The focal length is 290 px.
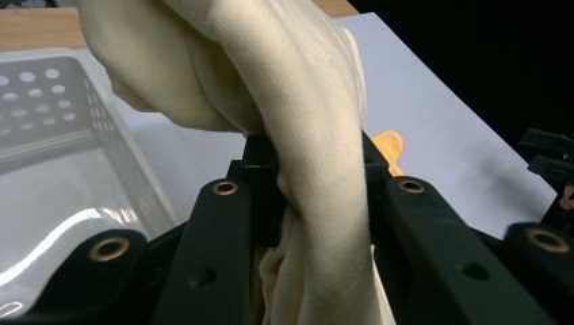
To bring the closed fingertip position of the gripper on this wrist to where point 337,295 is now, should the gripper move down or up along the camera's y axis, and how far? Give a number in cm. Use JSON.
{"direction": "down", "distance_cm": 3.9}

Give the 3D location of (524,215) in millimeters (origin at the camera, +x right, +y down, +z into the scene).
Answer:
(366, 82, 449)

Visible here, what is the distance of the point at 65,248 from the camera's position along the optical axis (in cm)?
22.3

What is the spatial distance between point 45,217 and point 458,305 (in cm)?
28.4

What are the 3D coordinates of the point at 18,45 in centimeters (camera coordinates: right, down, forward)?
(-28.6, -12.5, 31.0)

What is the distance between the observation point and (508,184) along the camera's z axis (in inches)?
18.88

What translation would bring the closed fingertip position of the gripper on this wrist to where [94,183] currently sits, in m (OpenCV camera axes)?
(-0.173, 0.023, 0.146)

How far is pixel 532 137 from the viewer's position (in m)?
0.426

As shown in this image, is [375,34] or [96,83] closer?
[96,83]

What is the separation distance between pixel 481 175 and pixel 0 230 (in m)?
0.579

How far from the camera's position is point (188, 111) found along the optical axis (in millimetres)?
112

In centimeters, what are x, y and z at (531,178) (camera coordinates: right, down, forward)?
(43.2, 2.7, 51.6)

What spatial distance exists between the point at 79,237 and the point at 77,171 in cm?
6.0

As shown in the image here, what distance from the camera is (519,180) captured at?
0.496 m

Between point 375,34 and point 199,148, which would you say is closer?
point 199,148

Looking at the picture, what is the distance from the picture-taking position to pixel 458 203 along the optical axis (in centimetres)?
41.1

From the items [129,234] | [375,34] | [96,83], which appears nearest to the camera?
[129,234]

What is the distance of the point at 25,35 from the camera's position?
322 millimetres

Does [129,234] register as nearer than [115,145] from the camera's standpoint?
Yes

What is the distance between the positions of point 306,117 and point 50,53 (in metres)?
0.234

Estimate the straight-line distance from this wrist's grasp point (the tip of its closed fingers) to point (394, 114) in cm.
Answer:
40.6

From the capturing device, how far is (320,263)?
0.077 meters

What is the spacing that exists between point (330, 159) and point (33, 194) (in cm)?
26.7

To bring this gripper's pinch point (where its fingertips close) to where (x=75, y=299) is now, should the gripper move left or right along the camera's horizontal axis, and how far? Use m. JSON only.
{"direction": "left", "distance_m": 0.040}

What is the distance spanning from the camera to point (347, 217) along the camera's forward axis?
0.256 ft

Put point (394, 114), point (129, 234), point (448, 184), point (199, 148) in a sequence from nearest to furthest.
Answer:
point (129, 234), point (199, 148), point (448, 184), point (394, 114)
